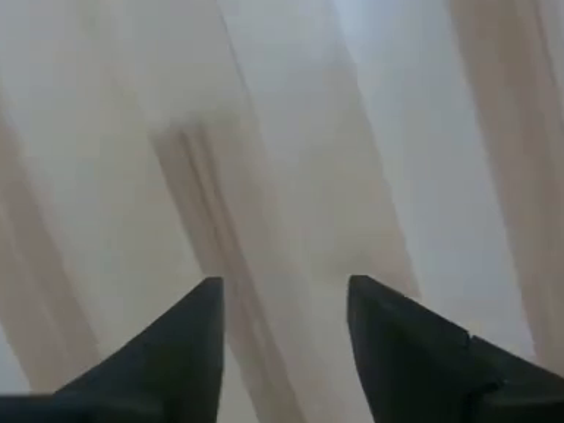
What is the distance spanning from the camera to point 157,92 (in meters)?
0.189

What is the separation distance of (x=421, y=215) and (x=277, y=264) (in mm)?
66

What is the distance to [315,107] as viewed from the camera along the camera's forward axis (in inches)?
7.79

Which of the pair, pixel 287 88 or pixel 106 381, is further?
pixel 287 88

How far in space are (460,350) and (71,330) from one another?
178 millimetres

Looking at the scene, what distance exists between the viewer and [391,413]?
8.4 centimetres

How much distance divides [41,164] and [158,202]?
1.99 inches

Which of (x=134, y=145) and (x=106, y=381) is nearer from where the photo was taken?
(x=106, y=381)

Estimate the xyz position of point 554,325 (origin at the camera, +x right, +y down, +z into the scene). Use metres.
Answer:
(0.124, 0.052, 0.227)

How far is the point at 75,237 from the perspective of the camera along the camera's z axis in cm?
19.4

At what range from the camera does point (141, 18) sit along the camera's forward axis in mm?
184

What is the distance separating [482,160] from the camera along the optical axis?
21.0 centimetres

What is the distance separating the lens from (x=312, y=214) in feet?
0.672

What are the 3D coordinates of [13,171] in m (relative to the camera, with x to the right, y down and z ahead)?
(-0.111, -0.016, 0.186)

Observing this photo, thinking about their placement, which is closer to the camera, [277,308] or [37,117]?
[37,117]

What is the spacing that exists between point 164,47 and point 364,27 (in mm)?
81

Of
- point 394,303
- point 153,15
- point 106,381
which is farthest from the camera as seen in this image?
point 153,15

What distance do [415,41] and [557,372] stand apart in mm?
166

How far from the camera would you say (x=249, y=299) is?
207 mm

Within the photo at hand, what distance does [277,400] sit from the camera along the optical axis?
21.7cm

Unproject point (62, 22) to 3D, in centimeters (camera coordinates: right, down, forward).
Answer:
(-8.7, -7.5, 18.0)

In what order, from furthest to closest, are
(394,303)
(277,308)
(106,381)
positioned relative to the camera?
1. (277,308)
2. (394,303)
3. (106,381)
